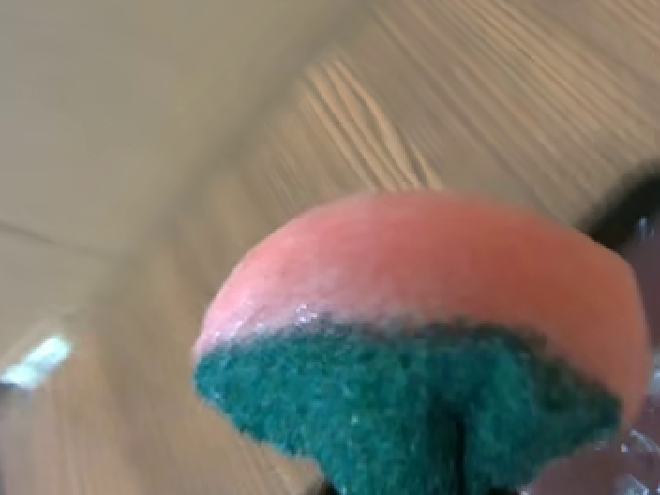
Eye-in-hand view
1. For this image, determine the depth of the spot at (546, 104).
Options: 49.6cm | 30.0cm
30.0cm
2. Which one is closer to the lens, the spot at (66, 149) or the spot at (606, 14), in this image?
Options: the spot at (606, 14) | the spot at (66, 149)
the spot at (606, 14)
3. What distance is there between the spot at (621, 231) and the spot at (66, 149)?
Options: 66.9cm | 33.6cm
33.6cm
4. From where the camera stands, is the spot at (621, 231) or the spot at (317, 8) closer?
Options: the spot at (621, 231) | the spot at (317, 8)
the spot at (621, 231)
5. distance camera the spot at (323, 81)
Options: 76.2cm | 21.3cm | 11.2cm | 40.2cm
40.2cm
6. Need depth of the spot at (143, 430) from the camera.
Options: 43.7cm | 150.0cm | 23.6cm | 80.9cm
43.7cm
